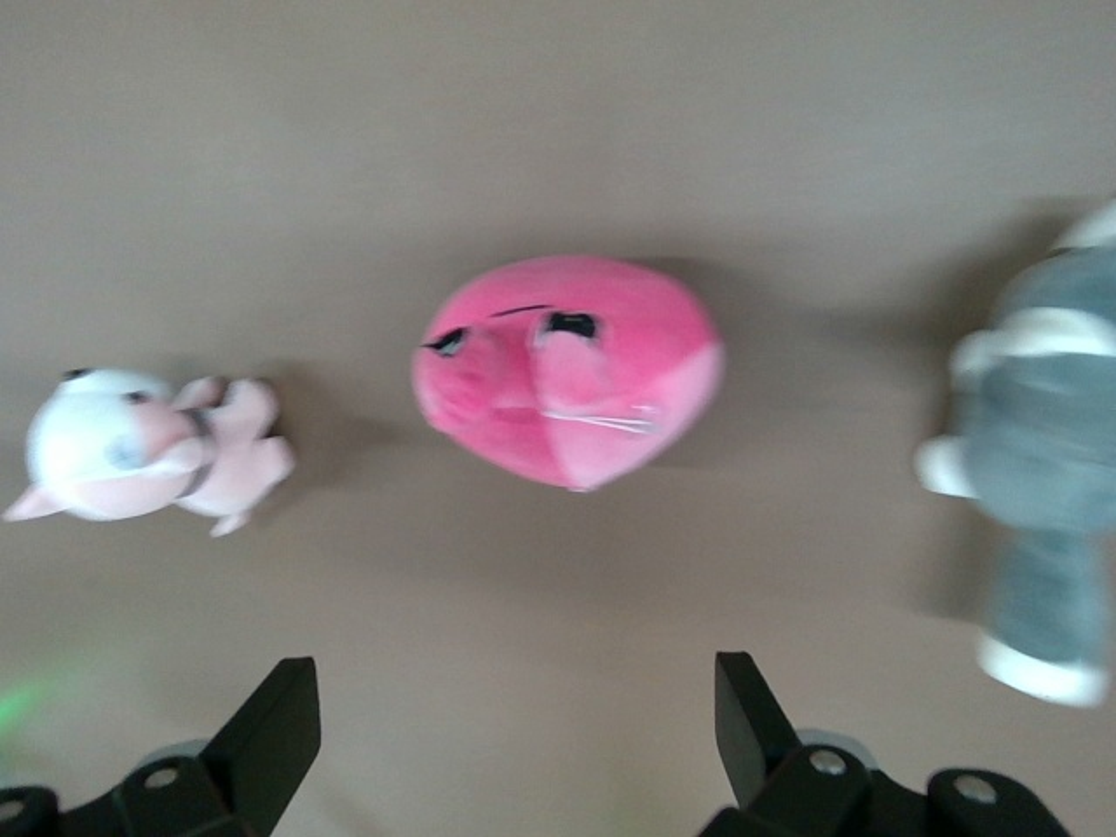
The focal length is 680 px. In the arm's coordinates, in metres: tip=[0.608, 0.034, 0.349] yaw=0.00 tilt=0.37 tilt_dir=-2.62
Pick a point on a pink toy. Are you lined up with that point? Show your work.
Pink toy: pixel (564, 367)
Where the gripper would land: (675, 405)
Error right in the image ≈ -0.040 m
Error up in the image ≈ 0.038 m
Image right, in the arm's axes = (cos(yaw), sin(yaw)) = (cos(0.00), sin(0.00)) = (1.000, 0.000)
Image up, in the arm's axes = (-sin(yaw), cos(yaw)) = (0.000, 1.000)
Move = error right × image right + error up × image up = -0.040 × (1.000, 0.000) + 0.038 × (0.000, 1.000) = (-0.040, 0.038) m
Target = tip + move = (0.608, 0.034) + (-0.040, 0.038) = (0.568, 0.072) m
Distance to move = √((-0.040)² + 0.038²) = 0.055 m
Lined up (within 0.02 m)? 0.055 ≥ 0.02, so no
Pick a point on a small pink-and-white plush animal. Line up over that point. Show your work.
Small pink-and-white plush animal: pixel (122, 449)
Where the gripper would land: (675, 405)
Error right in the image ≈ -0.378 m
Error up in the image ≈ -0.050 m
Image right, in the arm's axes = (cos(yaw), sin(yaw)) = (cos(0.00), sin(0.00)) = (1.000, 0.000)
Image up, in the arm's axes = (-sin(yaw), cos(yaw)) = (0.000, 1.000)
Move = error right × image right + error up × image up = -0.378 × (1.000, 0.000) + (-0.050) × (0.000, 1.000) = (-0.378, -0.050) m
Target = tip + move = (0.608, 0.034) + (-0.378, -0.050) = (0.230, -0.016) m
Distance to move = √((-0.378)² + (-0.050)²) = 0.381 m
Lined up to begin with (within 0.02 m)? 0.381 ≥ 0.02, so no
